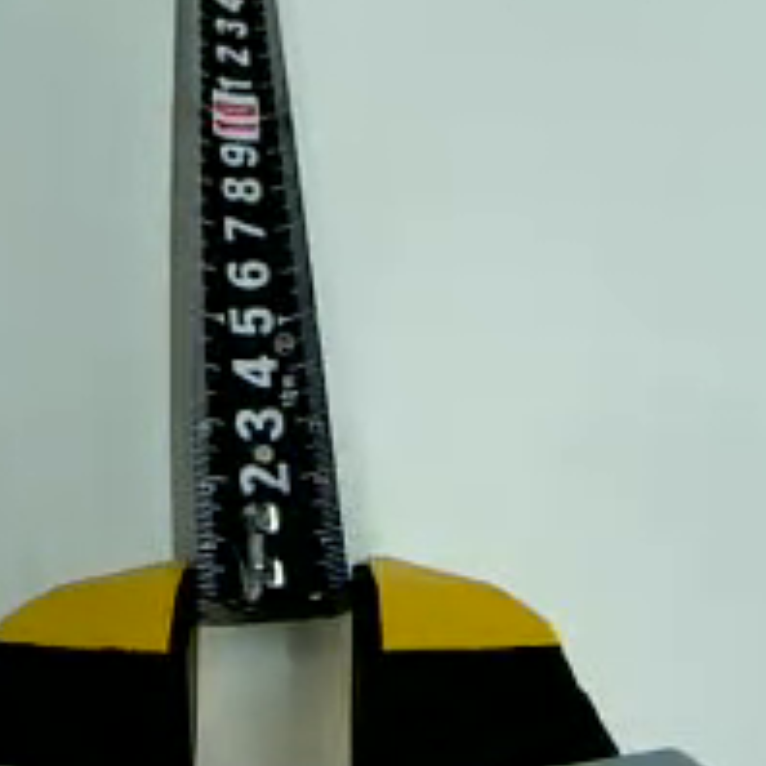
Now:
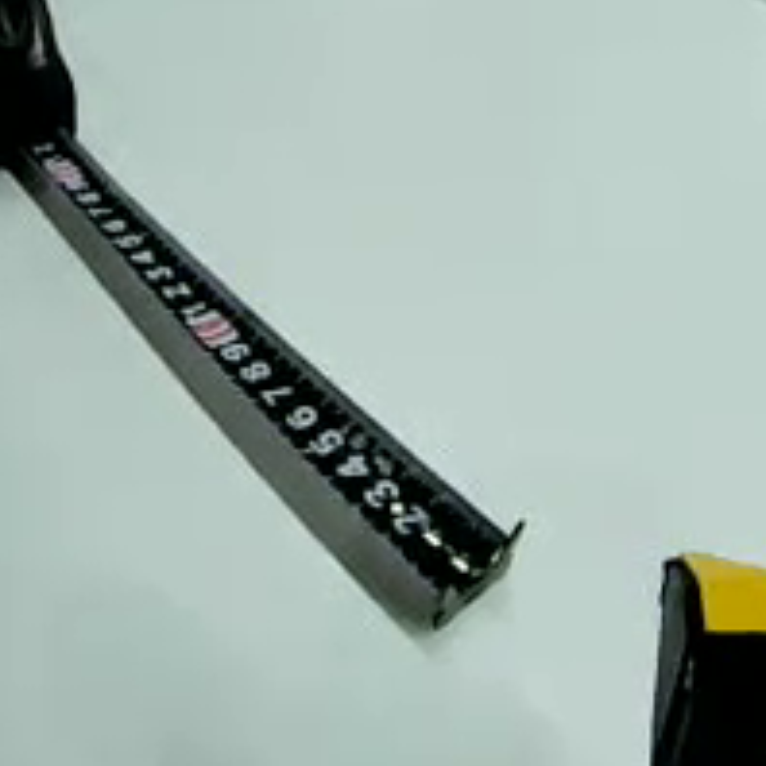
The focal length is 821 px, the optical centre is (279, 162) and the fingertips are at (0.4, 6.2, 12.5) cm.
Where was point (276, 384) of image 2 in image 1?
[252, 218]
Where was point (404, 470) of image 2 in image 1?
[304, 413]
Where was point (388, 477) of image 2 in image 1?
[283, 409]
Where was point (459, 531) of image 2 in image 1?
[304, 535]
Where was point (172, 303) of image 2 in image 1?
[216, 66]
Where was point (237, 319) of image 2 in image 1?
[272, 119]
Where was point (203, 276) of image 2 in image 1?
[272, 53]
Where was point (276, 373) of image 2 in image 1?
[264, 204]
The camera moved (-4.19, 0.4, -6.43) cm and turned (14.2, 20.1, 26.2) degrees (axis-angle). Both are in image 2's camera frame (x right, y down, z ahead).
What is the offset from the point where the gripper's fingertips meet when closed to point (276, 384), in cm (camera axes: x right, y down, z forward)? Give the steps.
Same point in image 1: (252, 218)
Lens distortion: small
Without the rotation = (252, 218) rotated by (-14.2, -20.1, -26.2) degrees = (30, 515)
Shift in x = 30 − 276 = -246 px
Pixels from centre = 30 − 279 = -249 px
Depth = (focal length × move right − pixels from centre × move ahead) / shift = (821 × (-4.19) − (-249) × (-6.43)) / (-246) = (-3439.99 − 1601.07) / (-246) = -5041.06 / (-246) = 20.5 cm
Right of the camera ≈ -0.1 cm
Down from the camera ≈ 5.7 cm
From the fingertips = (right, down, depth) − fingertips = (-0.1, 5.7, 20.5) − (0.4, 6.2, 12.5) = (-0.5, -0.5, 8.0) cm
Between the fingers? no
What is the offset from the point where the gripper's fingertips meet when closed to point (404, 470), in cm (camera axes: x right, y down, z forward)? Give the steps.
Same point in image 1: (304, 413)
Lens distortion: large, but it has little effect on this depth
Without the rotation = (304, 413) rotated by (-14.2, -20.1, -26.2) degrees = (181, 691)
Shift in x = 181 − 404 = -223 px
Pixels from centre = 181 − 279 = -98 px
Depth = (focal length × move right − pixels from centre × move ahead) / shift = (821 × (-4.19) − (-98) × (-6.43)) / (-223) = (-3439.99 − 630.14) / (-223) = -4070.13 / (-223) = 18.3 cm
Right of the camera ≈ 2.9 cm
Down from the camera ≈ 7.3 cm
From the fingertips = (right, down, depth) − fingertips = (2.9, 7.3, 18.3) − (0.4, 6.2, 12.5) = (2.5, 1.1, 5.8) cm
Between the fingers? no
